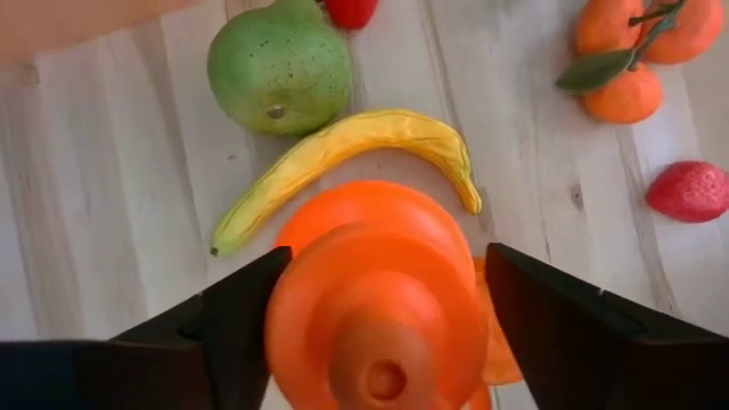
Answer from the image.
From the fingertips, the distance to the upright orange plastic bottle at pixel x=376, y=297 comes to 38 mm.
